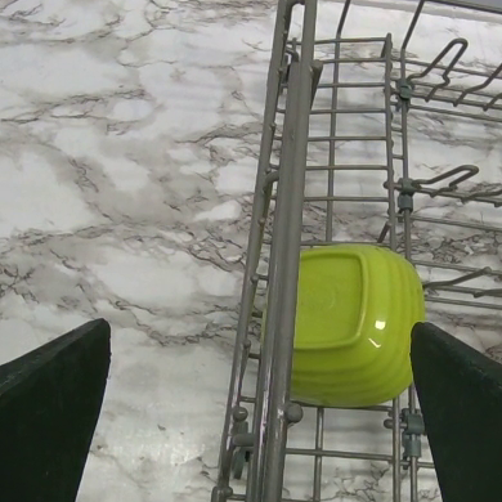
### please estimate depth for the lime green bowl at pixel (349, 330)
Estimated at 27.3 centimeters.

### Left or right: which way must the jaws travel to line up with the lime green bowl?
Right, no doubt.

